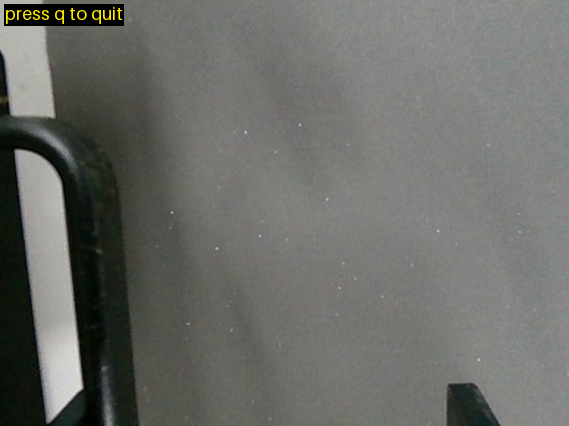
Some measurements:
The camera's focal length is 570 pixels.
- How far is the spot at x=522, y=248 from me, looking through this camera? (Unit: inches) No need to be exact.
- 10 in.
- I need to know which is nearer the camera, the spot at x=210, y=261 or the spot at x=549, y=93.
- The spot at x=549, y=93.
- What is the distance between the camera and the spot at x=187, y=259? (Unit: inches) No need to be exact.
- 12 in.
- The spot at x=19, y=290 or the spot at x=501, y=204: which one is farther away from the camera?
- The spot at x=501, y=204.
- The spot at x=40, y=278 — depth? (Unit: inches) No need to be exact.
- 7 in.
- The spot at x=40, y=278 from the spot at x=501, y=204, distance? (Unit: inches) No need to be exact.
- 8 in.
